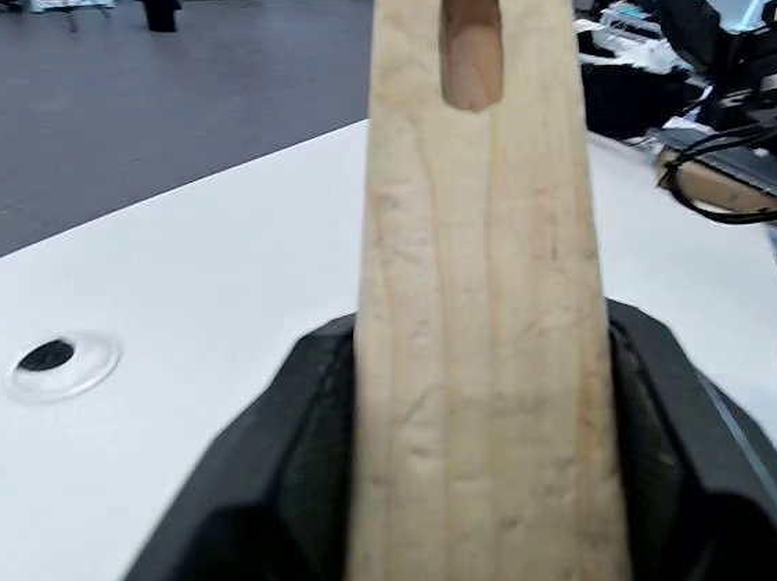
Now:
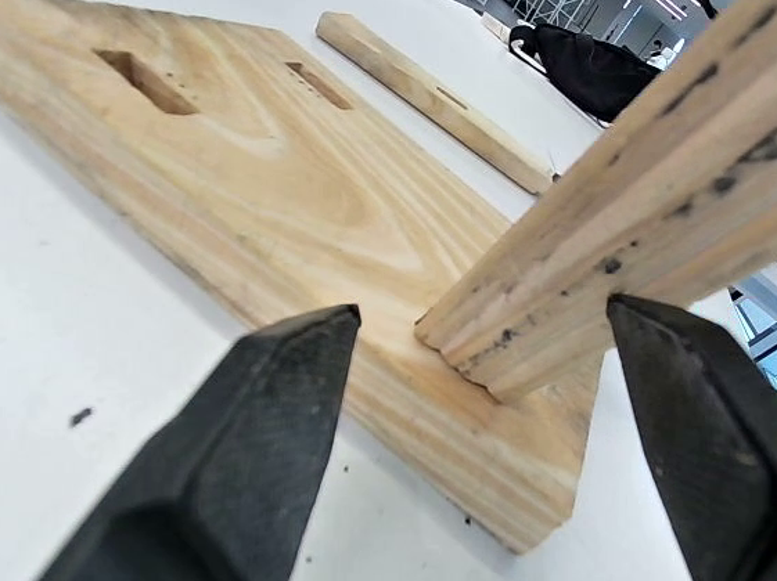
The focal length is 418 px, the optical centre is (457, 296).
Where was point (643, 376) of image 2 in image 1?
on the gripper
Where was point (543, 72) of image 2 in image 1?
hidden
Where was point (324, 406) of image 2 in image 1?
on the gripper
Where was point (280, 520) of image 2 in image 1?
on the gripper
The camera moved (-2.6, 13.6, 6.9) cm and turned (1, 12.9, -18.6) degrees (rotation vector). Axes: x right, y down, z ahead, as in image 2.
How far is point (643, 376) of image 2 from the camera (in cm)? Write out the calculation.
In image 1: it moves with the camera, so can't triangulate
Estimated depth: about 7.9 cm
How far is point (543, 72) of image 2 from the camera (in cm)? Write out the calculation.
In image 1: hidden, so can't triangulate
Estimated depth: about 88.2 cm
